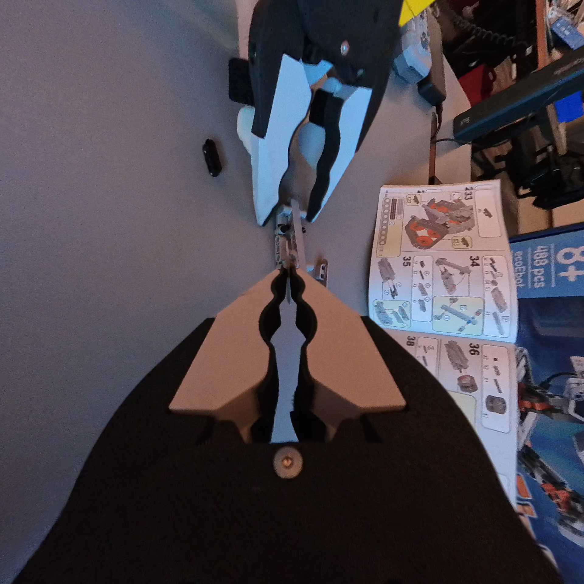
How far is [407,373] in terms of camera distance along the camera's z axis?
0.07m

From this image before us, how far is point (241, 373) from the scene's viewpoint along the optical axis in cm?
7.3

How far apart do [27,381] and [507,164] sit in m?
3.23

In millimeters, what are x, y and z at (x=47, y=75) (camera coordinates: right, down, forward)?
(-130, -115, 131)

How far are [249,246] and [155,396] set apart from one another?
0.14 m

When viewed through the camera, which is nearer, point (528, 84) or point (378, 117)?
point (378, 117)

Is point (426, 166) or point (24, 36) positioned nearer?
point (24, 36)

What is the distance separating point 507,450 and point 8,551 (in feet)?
1.01

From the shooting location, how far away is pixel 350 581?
0.04 meters

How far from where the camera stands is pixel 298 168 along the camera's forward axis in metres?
0.23

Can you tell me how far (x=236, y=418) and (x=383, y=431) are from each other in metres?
0.04

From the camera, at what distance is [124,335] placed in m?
0.14

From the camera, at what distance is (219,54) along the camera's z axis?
0.627 feet

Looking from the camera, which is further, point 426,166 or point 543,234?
point 426,166

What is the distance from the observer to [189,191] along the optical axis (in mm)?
171

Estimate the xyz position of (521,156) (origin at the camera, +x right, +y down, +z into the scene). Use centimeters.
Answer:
(196.8, -115.9, 210.1)

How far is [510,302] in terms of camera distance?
0.689 feet

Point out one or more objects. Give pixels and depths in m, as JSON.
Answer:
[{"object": "black pin", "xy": [212, 157], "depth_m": 0.175}, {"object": "assembly", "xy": [287, 243], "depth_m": 0.205}, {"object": "blue box", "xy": [553, 363], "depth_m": 0.193}]
